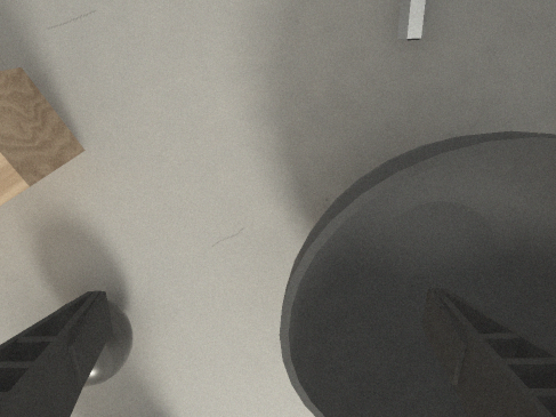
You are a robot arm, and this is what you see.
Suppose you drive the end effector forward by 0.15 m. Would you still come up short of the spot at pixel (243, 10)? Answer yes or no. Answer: No
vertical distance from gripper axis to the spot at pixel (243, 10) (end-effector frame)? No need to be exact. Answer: The up/down offset of the spot at pixel (243, 10) from the tool axis, in the gripper's own frame, is 0.07 m up.
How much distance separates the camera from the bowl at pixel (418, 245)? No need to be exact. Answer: The bowl lies at roughly 0.18 m from the camera.
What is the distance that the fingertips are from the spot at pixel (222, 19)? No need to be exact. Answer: The Euclidean distance from the gripper fingertips to the spot at pixel (222, 19) is 0.11 m.
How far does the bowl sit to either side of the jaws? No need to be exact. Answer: To line the gripper up with the bowl, it needs to move 0.07 m to the right.
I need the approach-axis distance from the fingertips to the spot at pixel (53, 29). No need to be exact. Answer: Measured along the approach axis, the fingertips are short of the spot at pixel (53, 29) by 0.08 m.
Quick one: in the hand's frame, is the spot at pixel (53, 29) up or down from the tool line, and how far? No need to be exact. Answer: The gripper's vertical error to the spot at pixel (53, 29), expressed in its own frame, is 0.06 m up.
